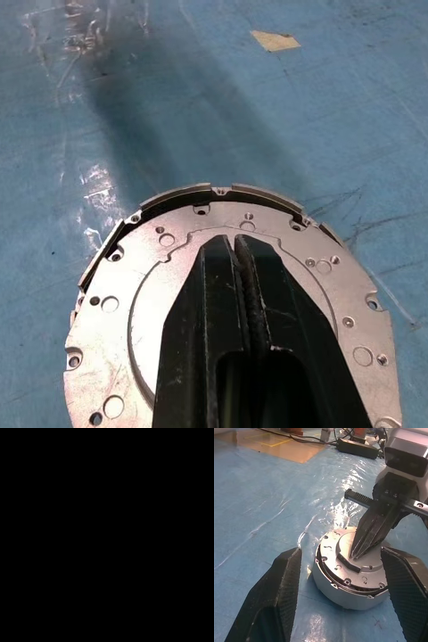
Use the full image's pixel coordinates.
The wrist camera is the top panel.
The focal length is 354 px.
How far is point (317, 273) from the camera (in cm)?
11.2
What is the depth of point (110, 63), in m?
0.23
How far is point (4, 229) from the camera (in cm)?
16.4
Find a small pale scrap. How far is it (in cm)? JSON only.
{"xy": [276, 39], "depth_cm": 23.9}
